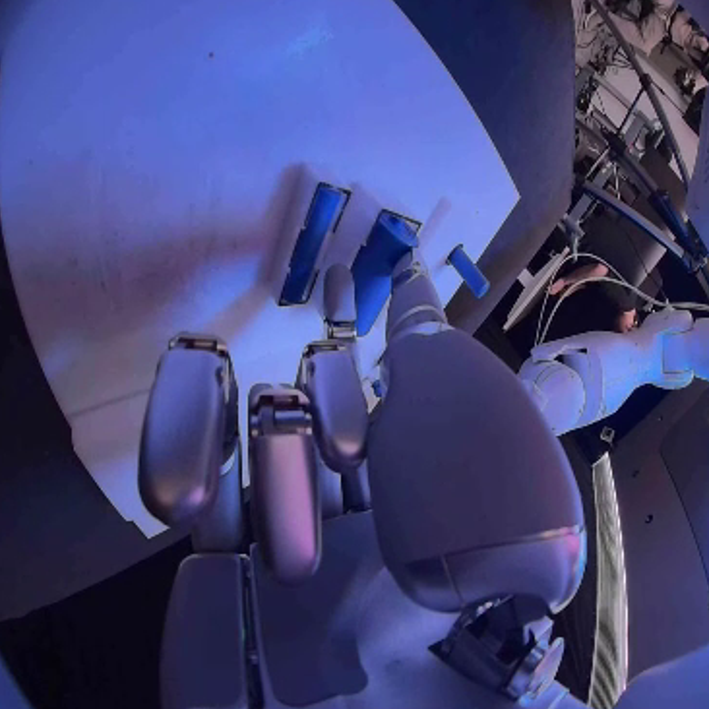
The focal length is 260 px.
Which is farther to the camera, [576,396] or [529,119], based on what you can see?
[576,396]

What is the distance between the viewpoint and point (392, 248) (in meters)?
0.12

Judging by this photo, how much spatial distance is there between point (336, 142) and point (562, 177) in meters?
0.45

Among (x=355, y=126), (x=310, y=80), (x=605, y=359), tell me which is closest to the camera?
(x=310, y=80)

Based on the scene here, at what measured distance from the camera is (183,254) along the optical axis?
0.09m

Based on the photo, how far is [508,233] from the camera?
31.7 cm

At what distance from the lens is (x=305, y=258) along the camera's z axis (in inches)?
4.73

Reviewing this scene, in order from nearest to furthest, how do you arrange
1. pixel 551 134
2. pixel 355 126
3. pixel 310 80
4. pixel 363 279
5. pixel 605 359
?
pixel 310 80
pixel 355 126
pixel 363 279
pixel 551 134
pixel 605 359

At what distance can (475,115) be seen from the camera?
12.8 cm

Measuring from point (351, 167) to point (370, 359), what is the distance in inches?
7.24

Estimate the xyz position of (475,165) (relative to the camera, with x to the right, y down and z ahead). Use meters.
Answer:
(0.089, -0.116, 0.164)

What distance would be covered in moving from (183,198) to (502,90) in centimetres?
19.2

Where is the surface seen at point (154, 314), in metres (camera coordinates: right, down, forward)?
(-0.088, -0.014, 0.096)

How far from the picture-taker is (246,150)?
8.0 centimetres

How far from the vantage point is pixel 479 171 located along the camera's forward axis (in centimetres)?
17.2

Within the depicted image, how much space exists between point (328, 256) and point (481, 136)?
0.434 feet

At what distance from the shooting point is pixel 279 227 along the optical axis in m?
0.11

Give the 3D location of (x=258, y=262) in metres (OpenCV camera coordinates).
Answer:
(-0.046, -0.035, 0.118)

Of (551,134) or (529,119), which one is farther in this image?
(551,134)

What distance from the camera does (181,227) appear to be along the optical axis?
8.3cm

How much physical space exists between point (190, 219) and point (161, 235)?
0.01 metres

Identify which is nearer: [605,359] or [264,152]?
[264,152]

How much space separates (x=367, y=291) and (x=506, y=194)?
0.689ft
